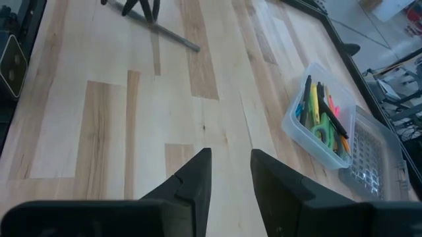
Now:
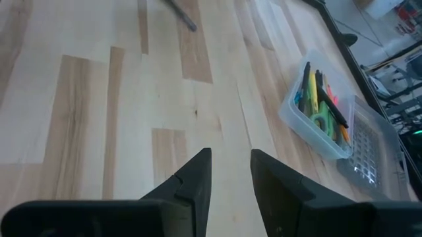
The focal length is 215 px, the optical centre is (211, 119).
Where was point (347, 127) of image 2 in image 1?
[347, 138]
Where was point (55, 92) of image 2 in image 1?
[82, 114]
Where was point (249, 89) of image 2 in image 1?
[253, 104]
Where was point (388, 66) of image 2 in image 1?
[397, 69]
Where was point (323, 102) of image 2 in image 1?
[324, 113]
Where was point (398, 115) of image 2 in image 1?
[409, 119]
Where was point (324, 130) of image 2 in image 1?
[325, 141]
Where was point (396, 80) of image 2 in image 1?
[406, 83]
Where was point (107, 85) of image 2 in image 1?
[126, 106]
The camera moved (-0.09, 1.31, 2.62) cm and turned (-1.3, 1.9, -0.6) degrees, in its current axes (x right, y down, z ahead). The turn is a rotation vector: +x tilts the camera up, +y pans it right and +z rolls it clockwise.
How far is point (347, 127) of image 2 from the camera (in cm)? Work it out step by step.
In image 1: (347, 138)
Lens distortion: small
With the camera's turn undone = (347, 138) rotated by (1.3, -1.9, 0.6) degrees = (337, 134)
Parallax in x = 337 - 347 = -10 px
Pixels from centre = 337 - 211 = 126 px
Depth = (focal length * move right - pixels from centre * move ahead) / parallax = (215 * (-0.09) - 126 * 2.62) / (-10) = (-19.35 - 330.12) / (-10) = -349.47 / (-10) = 34.9 cm
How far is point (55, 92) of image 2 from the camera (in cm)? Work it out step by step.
In image 1: (82, 114)
Lens distortion: small
With the camera's turn undone = (82, 114) rotated by (1.3, -1.9, 0.6) degrees = (72, 108)
Parallax in x = 72 - 55 = 17 px
Pixels from centre = 72 - 211 = -139 px
Depth = (focal length * move right - pixels from centre * move ahead) / parallax = (215 * (-0.09) - (-139) * 2.62) / 17 = (-19.35 - (-364.18)) / 17 = 344.83 / 17 = 20.3 cm
